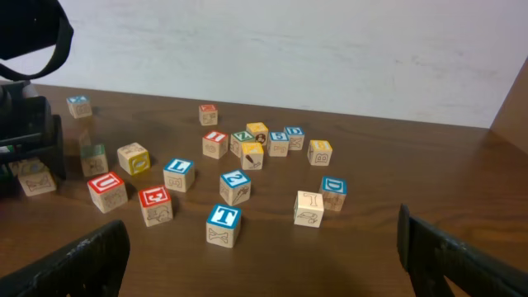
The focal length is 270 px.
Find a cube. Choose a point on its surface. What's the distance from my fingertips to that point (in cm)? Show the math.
Where the fingertips would meet: pixel (260, 245), depth ≈ 9.5 cm
Cube: pixel (223, 225), depth ≈ 27.2 cm
Forward = object depth − fingertip depth = 27.2 − 9.5 = 17.7 cm
Right of the fingertips ≈ -3.9 cm
Down from the fingertips ≈ 4.5 cm
Distance = √(forward² + right² + down²) = √(17.7² + (-3.9)² + 4.5²) = 18.7 cm
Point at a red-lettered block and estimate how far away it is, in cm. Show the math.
Position in the image: (107, 185)
Edges: (100, 175), (116, 207)
Size in pixels = √((116 − 100)² + (207 − 175)²) = 36 px
True size ≈ 4.2 cm
Distance = focal length × true size ÷ size in pixels = 270 × 4.2 ÷ 36 = 31.5 cm
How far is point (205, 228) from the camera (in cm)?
30.6
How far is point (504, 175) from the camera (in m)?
0.475
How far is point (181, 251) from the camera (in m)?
0.277
